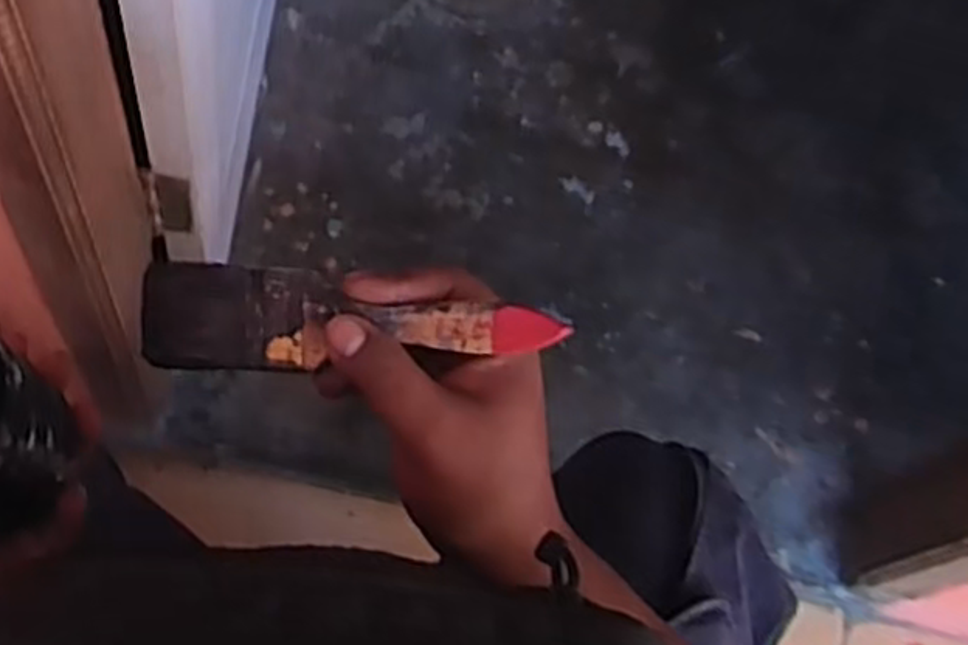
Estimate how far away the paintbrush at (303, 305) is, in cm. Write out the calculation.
Edge pixels: (140, 315), (572, 326)
True size across the line of sight ≈ 17.5 cm
Apparent size = √((572 - 140)² + (326 - 315)²) = 432 px
Focal length ≈ 1070 px
Depth = focal length · true size / apparent size = 1070 · 17.5 / 432 = 43.3 cm
